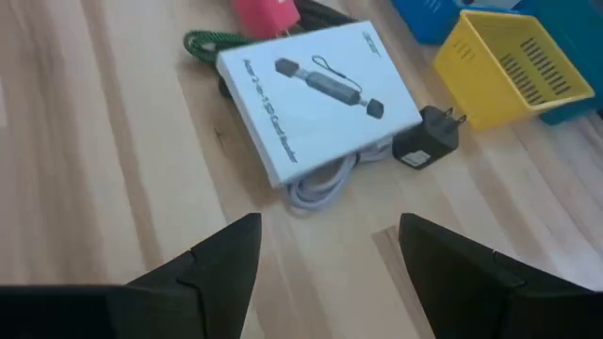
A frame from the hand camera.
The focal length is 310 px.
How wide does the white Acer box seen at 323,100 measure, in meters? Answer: approximately 0.083 meters
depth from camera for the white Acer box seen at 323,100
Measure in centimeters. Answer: approximately 19.2 centimeters
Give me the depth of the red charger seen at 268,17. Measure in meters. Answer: approximately 0.215 meters
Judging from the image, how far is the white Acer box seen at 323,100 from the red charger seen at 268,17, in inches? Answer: approximately 3.1 inches
